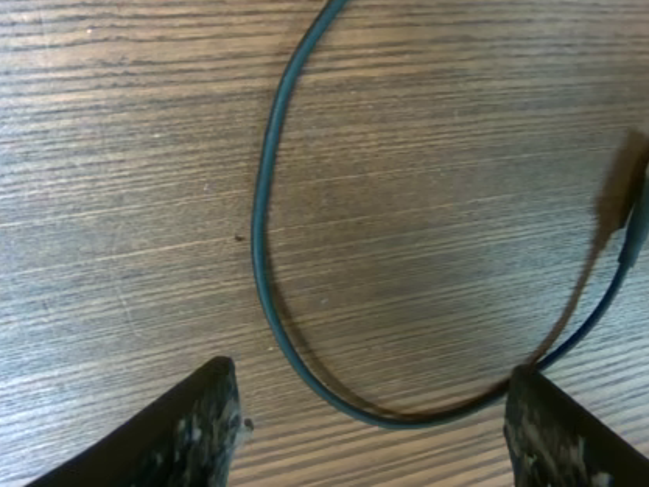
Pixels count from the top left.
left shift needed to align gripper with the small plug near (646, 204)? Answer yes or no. no
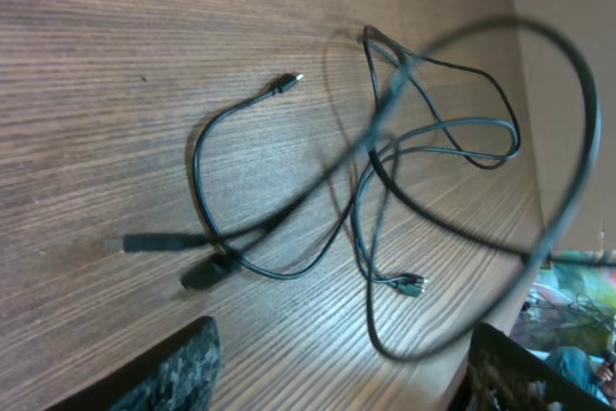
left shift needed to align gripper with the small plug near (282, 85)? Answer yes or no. yes
